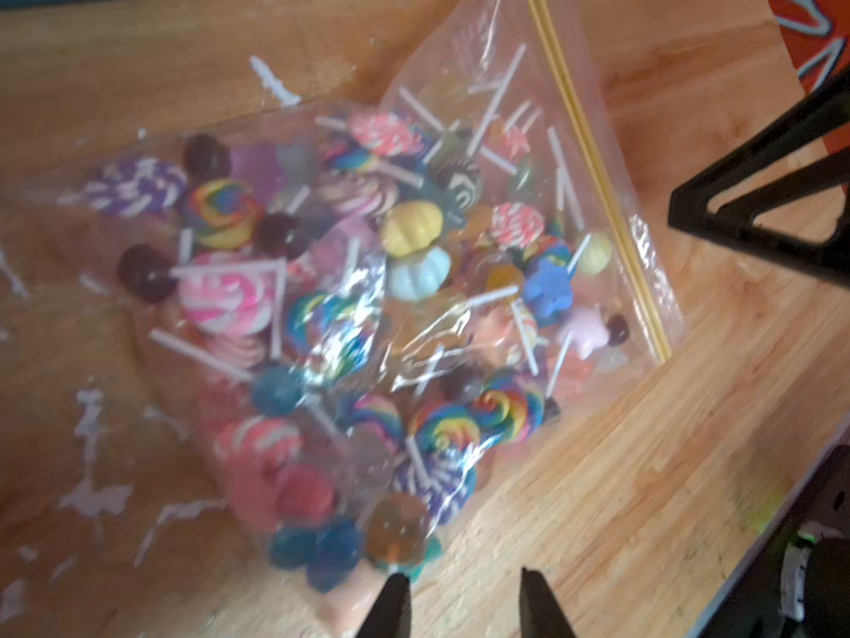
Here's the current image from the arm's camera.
**distance from fingertips to the ziploc bag seen at (507, 77)?**
about 183 millimetres

